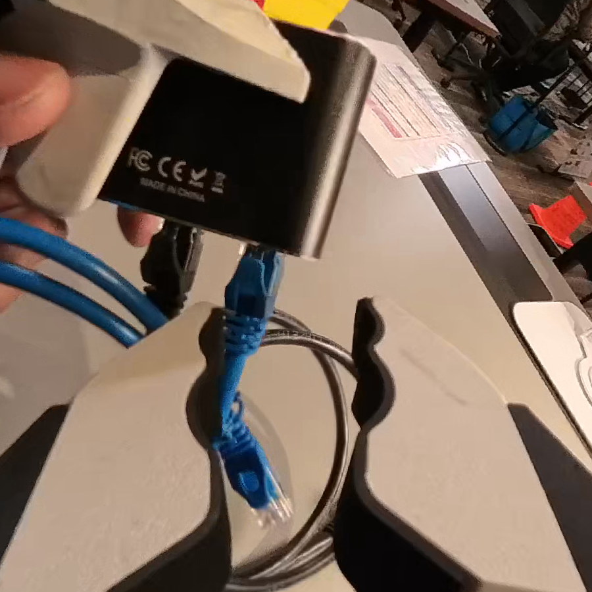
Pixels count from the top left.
Query: The blue plug at pixel x=254, y=279 to the switch at pixel x=244, y=135, how far in centimetres? Reply in plain English.
Result: The switch at pixel x=244, y=135 lies at a distance from the blue plug at pixel x=254, y=279 of about 3.4 cm.
Query: How far does the camera sit from the blue plug at pixel x=254, y=279 in centimetres? Reply in plain English.
Result: The photo places the blue plug at pixel x=254, y=279 at a depth of 13.7 cm.
Query: Are the camera and the switch at pixel x=244, y=135 less than 7.7 cm apart? (Y/N)
Result: N.
Query: Which would the camera see as farther away: the point at x=291, y=62 or the point at x=94, y=235? Reply in plain English.
Result: Comparing the point at x=94, y=235 and the point at x=291, y=62, the more distant object is the point at x=94, y=235.
Query: Which is at a greater distance from the camera, the point at x=349, y=47 or the point at x=419, y=433? Reply in plain English.
Result: Seen from the camera, of the point at x=349, y=47 and the point at x=419, y=433 the further one is the point at x=349, y=47.
Query: Compute the depth of the point at x=193, y=347 in camera coordinates. Measure in centimetres. Reply in plain English.
Result: The distance between the camera and the point at x=193, y=347 comes out to 10.8 cm.
Query: From where the camera is, is the point at x=30, y=197 the more distant one compared to the point at x=387, y=39? (Y/N)
Result: N.
Query: Checking: how far is the point at x=193, y=347 from the point at x=349, y=47 in centimetres? Reply in plain English.
Result: The distance of the point at x=193, y=347 from the point at x=349, y=47 is about 7.7 cm.
